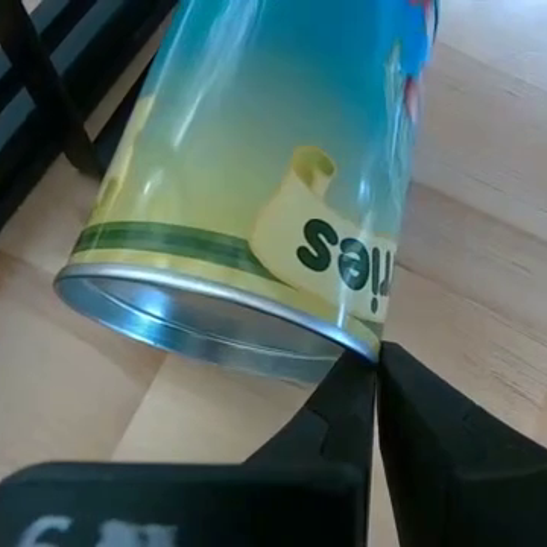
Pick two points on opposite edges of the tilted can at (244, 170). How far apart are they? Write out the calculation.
Physical size ≈ 6.2 cm
Endpoints: (119, 148), (405, 199)
Size in pixels = √((405 − 119)² + (199 − 148)²) = 291 px
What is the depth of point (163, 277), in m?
0.084
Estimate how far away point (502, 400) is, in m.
0.147
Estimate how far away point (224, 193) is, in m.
0.089
